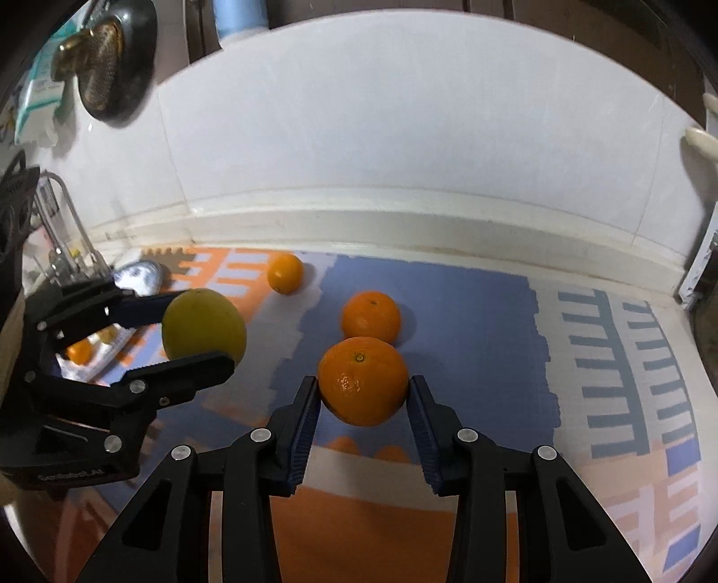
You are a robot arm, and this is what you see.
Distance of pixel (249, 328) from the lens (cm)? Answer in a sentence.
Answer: From where the picture was taken, pixel (249, 328) is about 21.6 cm away.
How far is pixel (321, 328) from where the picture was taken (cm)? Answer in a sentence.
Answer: The distance from the camera to pixel (321, 328) is 21.2 cm.
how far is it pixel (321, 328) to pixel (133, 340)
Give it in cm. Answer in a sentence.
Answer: Pixel (321, 328) and pixel (133, 340) are 20.5 cm apart.
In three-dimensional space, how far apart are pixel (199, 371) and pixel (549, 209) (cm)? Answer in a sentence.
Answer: The estimated distance from pixel (549, 209) to pixel (199, 371) is 31.6 cm.
